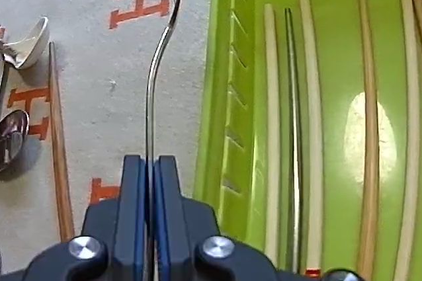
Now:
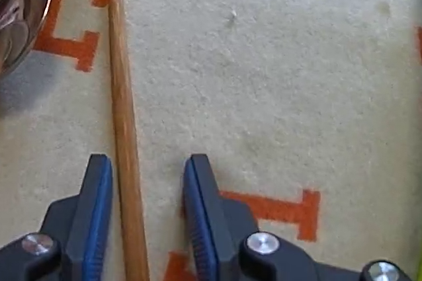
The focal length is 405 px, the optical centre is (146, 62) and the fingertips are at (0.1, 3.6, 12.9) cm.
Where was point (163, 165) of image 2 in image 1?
[81, 181]
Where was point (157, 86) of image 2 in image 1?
[75, 137]
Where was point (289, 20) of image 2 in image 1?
[144, 74]
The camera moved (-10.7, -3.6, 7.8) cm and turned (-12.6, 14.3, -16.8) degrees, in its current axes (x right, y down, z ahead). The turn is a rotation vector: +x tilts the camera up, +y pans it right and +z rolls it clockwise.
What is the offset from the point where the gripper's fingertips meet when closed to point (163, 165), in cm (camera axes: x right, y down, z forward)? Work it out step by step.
Same point in image 1: (81, 181)
Lens distortion: small
Without the rotation = (81, 181) rotated by (12.6, -14.3, 16.8) degrees = (-45, 55)
Disparity in x = -45 − 163 = -208 px
Pixels from centre = -45 − 146 = -191 px
Depth = (focal length × move right − pixels from centre × move ahead) / disparity = (405 × (-10.7) − (-191) × 7.8) / (-208) = (-4333.5 − (-1489.8)) / (-208) = -2843.7 / (-208) = 13.7 cm
Right of the camera = (x − centre x) × depth / focal length = (163 − 146) × 13.7 / 405 = 0.6 cm
Down from the camera = (y − centre y) × depth / focal length = (165 − 62) × 13.7 / 405 = 3.5 cm
Offset = (right, down, depth) − fingertips = (0.6, 3.5, 13.7) − (0.1, 3.6, 12.9) = (0.5, -0.1, 0.8) cm
Would the fingertips close on that exact spot? maybe
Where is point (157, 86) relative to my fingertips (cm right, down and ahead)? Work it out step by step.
Same point in image 1: (75, 137)
Lens distortion: small
Without the rotation = (75, 137) rotated by (12.6, -14.3, 16.8) degrees = (-41, 9)
Disparity in x = -41 − 157 = -198 px
Pixels from centre = -41 − 146 = -187 px
Depth = (focal length × move right − pixels from centre × move ahead) / disparity = (405 × (-10.7) − (-187) × 7.8) / (-198) = (-4333.5 − (-1458.6)) / (-198) = -2874.9 / (-198) = 14.5 cm
Right of the camera = (x − centre x) × depth / focal length = (157 − 146) × 14.5 / 405 = 0.4 cm
Down from the camera = (y − centre y) × depth / focal length = (86 − 62) × 14.5 / 405 = 0.9 cm
Offset = (right, down, depth) − fingertips = (0.4, 0.9, 14.5) − (0.1, 3.6, 12.9) = (0.3, -2.7, 1.6) cm
Would the fingertips close on that exact spot? no
